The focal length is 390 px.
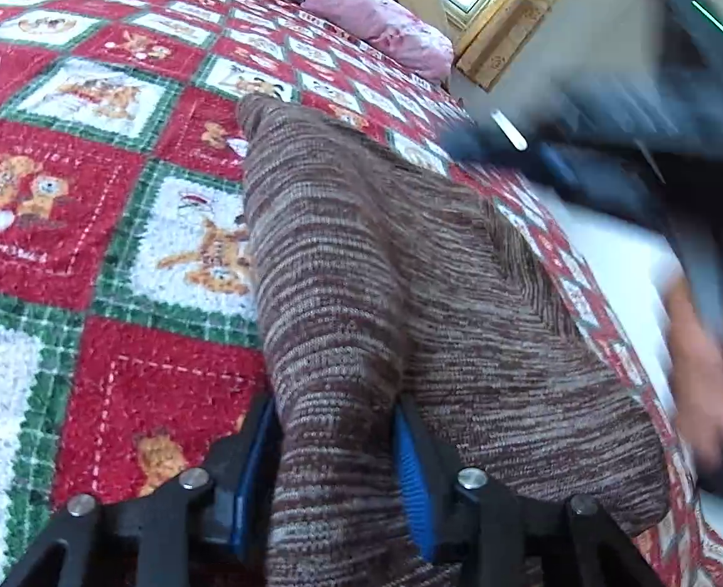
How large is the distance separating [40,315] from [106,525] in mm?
66

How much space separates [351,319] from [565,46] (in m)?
2.21

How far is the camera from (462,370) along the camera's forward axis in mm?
158

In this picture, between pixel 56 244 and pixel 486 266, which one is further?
pixel 486 266

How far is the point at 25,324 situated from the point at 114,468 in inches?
1.97

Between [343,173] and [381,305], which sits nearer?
[381,305]

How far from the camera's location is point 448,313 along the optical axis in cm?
17.6

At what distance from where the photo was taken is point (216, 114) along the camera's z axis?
0.693 ft

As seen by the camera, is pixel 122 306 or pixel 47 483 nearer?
pixel 47 483

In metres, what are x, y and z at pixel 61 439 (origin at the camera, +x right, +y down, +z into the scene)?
(-0.075, 0.036, 0.070)

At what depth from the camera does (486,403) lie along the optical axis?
0.507ft

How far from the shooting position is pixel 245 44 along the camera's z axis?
1.136 feet

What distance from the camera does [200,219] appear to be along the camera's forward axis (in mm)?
149

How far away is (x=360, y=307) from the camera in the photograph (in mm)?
111

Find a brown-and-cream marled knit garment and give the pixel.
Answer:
(402,283)

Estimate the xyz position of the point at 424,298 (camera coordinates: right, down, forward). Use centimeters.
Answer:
(2.8, 0.2, 17.2)

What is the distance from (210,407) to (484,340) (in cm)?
12.9

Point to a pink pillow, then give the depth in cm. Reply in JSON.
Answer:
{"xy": [383, 16], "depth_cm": 101.3}

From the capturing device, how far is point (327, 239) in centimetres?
12.3

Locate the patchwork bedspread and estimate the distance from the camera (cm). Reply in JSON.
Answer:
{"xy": [25, 182], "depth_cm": 10.2}
